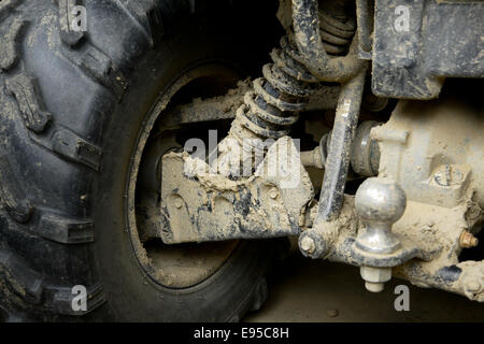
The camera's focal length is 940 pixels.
How long is it, the bolt head seen at (375, 274)? Use millimeters. Just the number.
Answer:
31
What would a ruler say the metal tow ball is, lengthwise? Use millimeters. Just the number.
Answer:
112
What would you say the width of the metal rod seen at (340, 148) is? Use millimeters. Just the number.
Answer:
24
I'd like to know the width of the shock absorber spring. Use millimeters. Just the number.
Answer:
62
Would you say the shock absorber spring or the metal tow ball is farther from the camera?
Answer:
shock absorber spring
